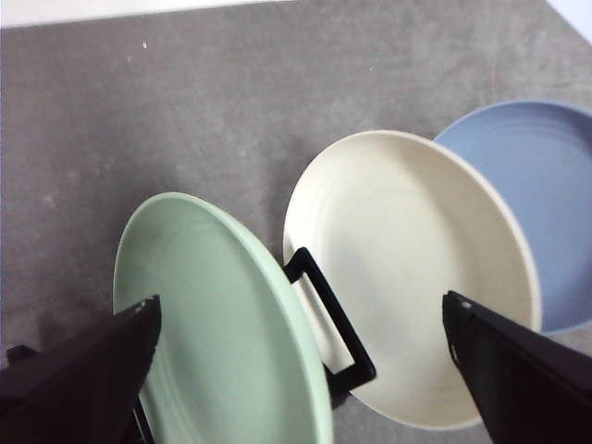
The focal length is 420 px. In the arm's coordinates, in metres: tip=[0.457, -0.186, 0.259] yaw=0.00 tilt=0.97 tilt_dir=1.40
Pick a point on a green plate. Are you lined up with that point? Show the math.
Green plate: at (237, 376)
Going straight down, the gripper lands at: (250, 409)
Offset right in the image ~ -0.008 m
Offset up in the image ~ 0.016 m
Image right, in the arm's axes = (cos(yaw), sin(yaw)) = (cos(0.00), sin(0.00)) = (1.000, 0.000)
Image up, in the arm's axes = (-sin(yaw), cos(yaw)) = (0.000, 1.000)
Move = offset right * image right + offset up * image up = -0.008 * (1.000, 0.000) + 0.016 * (0.000, 1.000) = (-0.008, 0.016) m
Target = tip + move = (0.457, -0.186) + (-0.008, 0.016) = (0.449, -0.170) m
Length of the move = sqrt((-0.008)**2 + 0.016**2) = 0.018 m
Lined up (within 0.02 m)? 0.018 < 0.02, so yes
